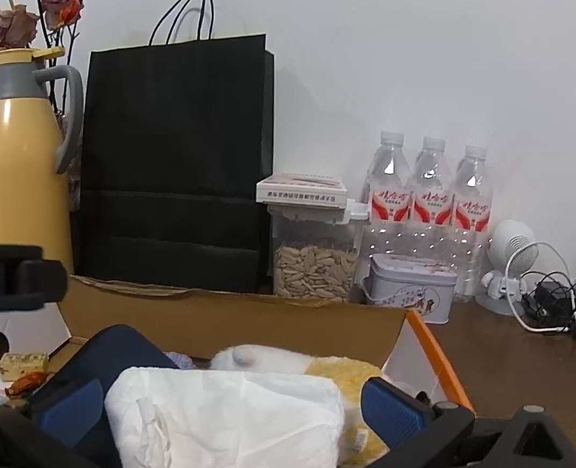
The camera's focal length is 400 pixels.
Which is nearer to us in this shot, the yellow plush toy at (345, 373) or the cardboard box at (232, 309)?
yellow plush toy
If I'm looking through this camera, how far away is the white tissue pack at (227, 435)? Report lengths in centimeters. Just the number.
15.3
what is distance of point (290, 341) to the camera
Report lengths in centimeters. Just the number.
31.2
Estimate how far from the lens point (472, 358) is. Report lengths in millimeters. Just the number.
376
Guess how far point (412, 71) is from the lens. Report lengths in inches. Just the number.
20.8
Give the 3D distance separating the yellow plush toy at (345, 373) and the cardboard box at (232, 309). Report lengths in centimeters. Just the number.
12.1
